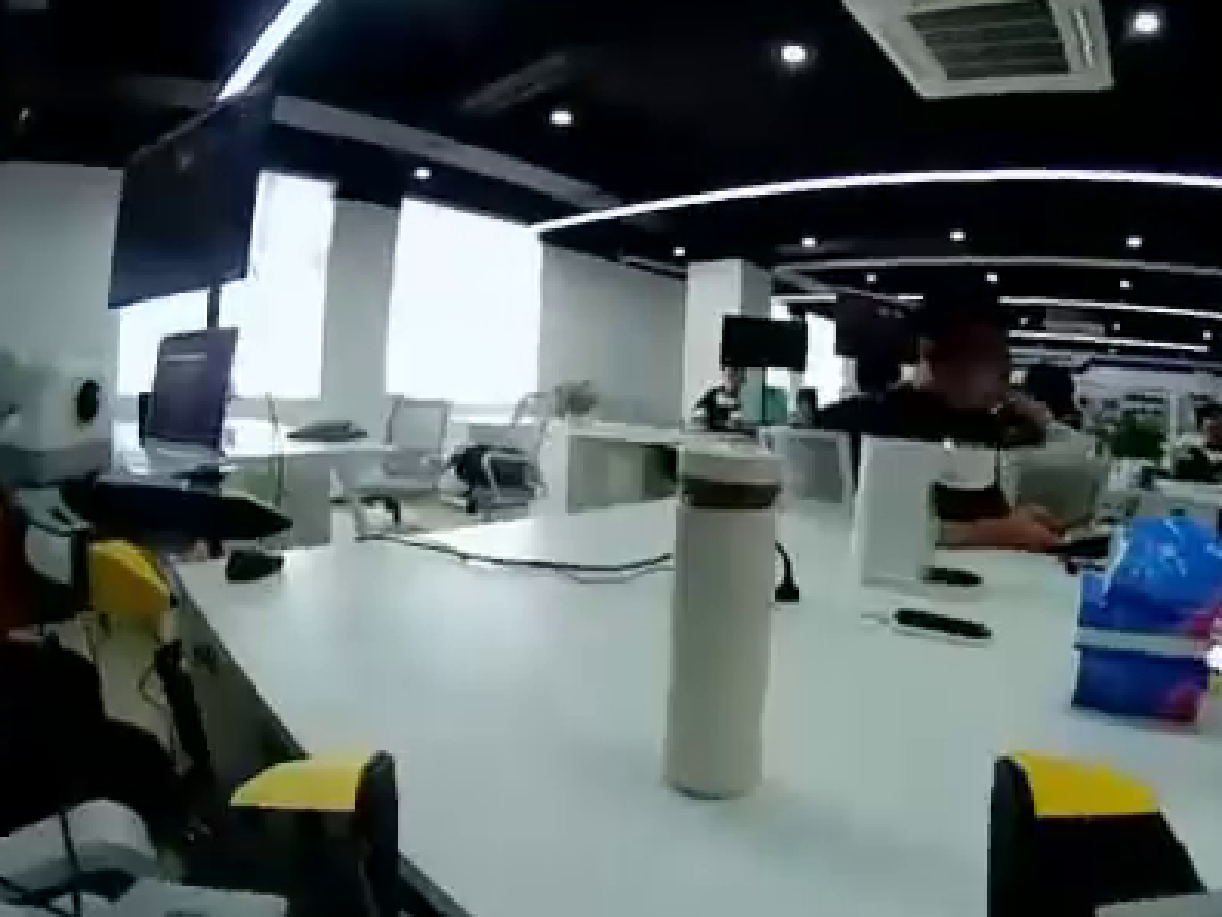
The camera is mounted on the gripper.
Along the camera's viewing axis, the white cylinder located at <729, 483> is 359mm out.
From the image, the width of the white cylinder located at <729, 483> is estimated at 57mm.
